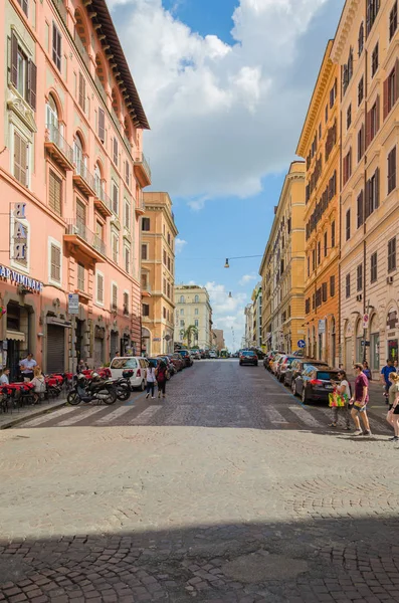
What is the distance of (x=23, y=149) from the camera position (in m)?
21.8

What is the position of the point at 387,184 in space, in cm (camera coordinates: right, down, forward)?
(853, -532, 2481)

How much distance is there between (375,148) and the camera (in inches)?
1042

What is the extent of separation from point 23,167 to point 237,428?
14375mm

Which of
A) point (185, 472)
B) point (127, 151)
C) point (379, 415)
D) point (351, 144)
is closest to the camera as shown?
point (185, 472)

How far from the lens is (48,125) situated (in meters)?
24.6

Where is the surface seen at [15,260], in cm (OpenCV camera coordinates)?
(-696, -154, 2067)

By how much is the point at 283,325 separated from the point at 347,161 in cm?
3775

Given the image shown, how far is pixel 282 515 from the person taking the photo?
6215 millimetres

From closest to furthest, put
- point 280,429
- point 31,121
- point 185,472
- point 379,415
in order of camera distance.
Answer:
1. point 185,472
2. point 280,429
3. point 379,415
4. point 31,121

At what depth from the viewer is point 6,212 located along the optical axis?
1977cm

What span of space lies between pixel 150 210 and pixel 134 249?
1911 cm

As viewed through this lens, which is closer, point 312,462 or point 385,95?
point 312,462

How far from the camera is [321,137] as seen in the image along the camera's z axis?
4466cm

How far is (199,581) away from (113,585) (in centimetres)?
70

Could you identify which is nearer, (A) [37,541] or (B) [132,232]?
(A) [37,541]

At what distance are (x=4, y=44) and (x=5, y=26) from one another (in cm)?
76

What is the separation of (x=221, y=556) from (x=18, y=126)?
778 inches

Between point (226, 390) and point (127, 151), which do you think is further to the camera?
point (127, 151)

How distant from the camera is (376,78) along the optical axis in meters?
26.6

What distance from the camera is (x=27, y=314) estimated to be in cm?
2225

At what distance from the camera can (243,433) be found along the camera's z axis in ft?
40.4

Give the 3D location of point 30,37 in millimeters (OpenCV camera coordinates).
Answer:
(-6948, -10856, 22484)
